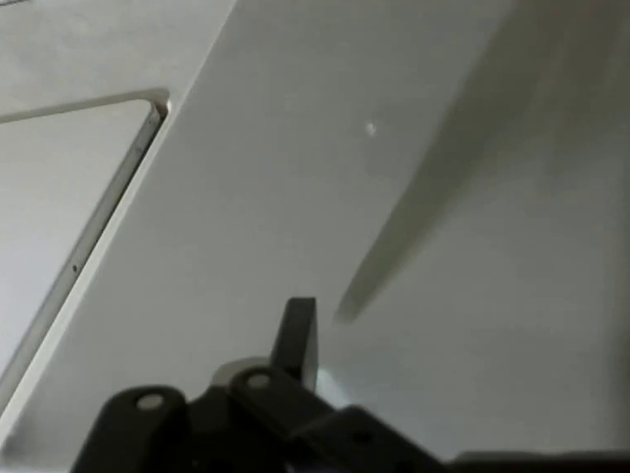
> Judging by depth only, is the spot at (224, 413) nearer to the viewer than the spot at (82, 111)? Return a boolean.
True
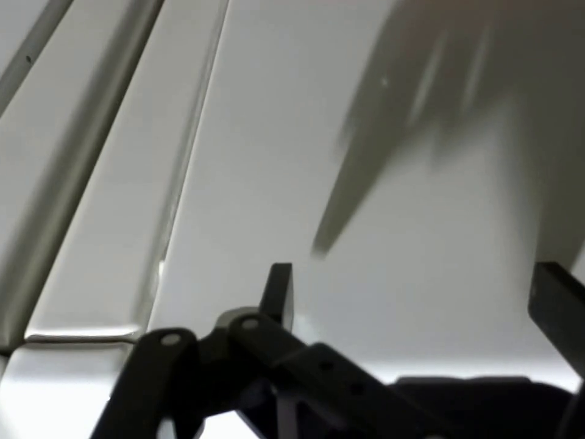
> Judging by depth only, is the spot at (356, 39) nearer to the viewer than the spot at (157, 317)? Return a boolean.
False
